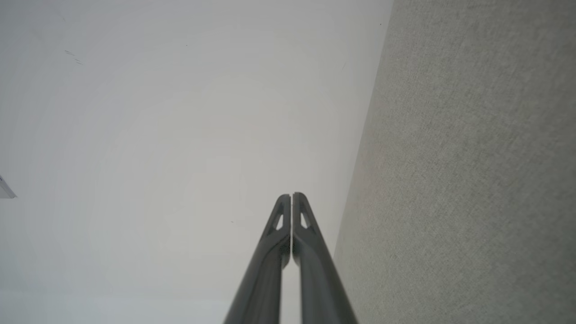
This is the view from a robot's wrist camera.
Question: Estimate how far from the lens the point at (152, 161) is. Answer in a sentence.
Answer: The z-distance from the camera to the point at (152, 161) is 0.549 metres.

Question: If you measured from the camera, would the point at (249, 68) or the point at (200, 278) be closer? Answer in a sentence.
Answer: Checking the point at (249, 68) against the point at (200, 278), the one with less depth is the point at (249, 68).

Question: Say how far the point at (177, 45) is from the point at (232, 36). Answer in a sentence.
Answer: From the point at (177, 45) to the point at (232, 36) it is 0.115 metres.

Question: distance camera the point at (75, 111)
Answer in a sentence.
Answer: The picture puts the point at (75, 111) at a depth of 0.492 metres.

Question: I'd like the distance from the camera to the point at (232, 36). Answer in a sentence.
Answer: The point at (232, 36) has a depth from the camera of 0.456 metres.

Question: Determine the distance from the point at (249, 68) to the point at (152, 161). Answer in a sentence.
Answer: The actual distance between the point at (249, 68) and the point at (152, 161) is close to 0.329 metres.

Question: How far away does the point at (105, 141) sit from the point where this was shot? Answer in a sentence.
Answer: The camera sees the point at (105, 141) at a depth of 0.524 metres.

